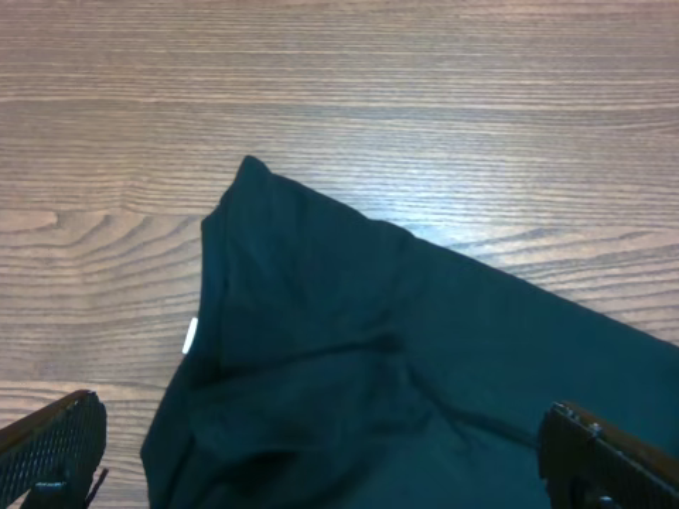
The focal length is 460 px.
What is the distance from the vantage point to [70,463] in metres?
0.082

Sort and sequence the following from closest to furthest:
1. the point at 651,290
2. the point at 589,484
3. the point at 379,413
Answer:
the point at 589,484 < the point at 379,413 < the point at 651,290

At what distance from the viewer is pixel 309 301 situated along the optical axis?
1.085ft

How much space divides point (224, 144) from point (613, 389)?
337 mm

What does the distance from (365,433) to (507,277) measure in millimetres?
152

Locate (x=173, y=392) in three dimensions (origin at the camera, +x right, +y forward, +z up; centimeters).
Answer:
(-11.6, 31.6, -9.6)

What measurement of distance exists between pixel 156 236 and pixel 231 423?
14.4cm

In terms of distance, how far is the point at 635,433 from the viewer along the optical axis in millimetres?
331

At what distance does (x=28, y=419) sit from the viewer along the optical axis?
0.246 feet

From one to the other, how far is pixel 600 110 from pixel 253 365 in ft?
1.086

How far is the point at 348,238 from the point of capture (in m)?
0.339

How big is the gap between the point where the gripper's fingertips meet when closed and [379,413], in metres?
0.243

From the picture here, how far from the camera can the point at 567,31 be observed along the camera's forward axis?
1.227 feet

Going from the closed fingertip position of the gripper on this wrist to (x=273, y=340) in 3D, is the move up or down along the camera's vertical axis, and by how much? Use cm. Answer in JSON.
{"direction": "down", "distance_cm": 2.7}

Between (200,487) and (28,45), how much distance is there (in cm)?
35.3

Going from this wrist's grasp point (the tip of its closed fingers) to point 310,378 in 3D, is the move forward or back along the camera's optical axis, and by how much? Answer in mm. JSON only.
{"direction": "forward", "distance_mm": 224}

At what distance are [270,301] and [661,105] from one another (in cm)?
34.4

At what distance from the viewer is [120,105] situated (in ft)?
1.132

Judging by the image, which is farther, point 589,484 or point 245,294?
point 245,294

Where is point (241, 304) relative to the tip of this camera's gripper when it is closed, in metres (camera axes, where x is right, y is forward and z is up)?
(-0.066, 0.230, -0.002)

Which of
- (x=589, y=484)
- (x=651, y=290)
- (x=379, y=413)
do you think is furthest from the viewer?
(x=651, y=290)

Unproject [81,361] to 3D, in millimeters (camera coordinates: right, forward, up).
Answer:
(-183, 318, -76)

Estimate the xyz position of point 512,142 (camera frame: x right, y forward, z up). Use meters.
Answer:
(0.134, 0.359, 0.087)

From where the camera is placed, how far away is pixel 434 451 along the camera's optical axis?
1.064 feet

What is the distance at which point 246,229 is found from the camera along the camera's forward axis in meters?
0.333

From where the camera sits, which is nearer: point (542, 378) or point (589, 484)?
point (589, 484)

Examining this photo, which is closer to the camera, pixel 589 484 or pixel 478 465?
pixel 589 484
